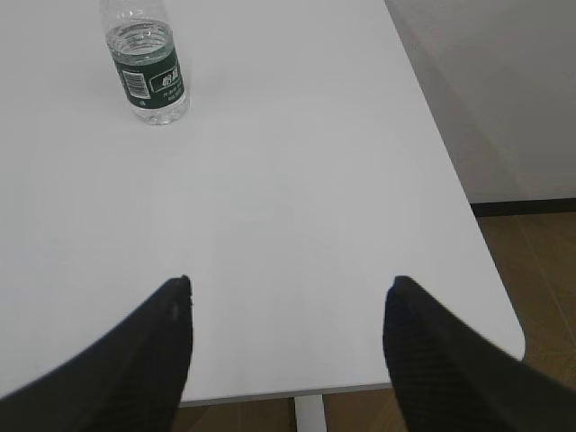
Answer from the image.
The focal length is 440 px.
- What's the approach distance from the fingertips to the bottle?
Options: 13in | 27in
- 13in
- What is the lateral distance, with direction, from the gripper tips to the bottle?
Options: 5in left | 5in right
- 5in left
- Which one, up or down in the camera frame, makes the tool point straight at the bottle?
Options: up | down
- up
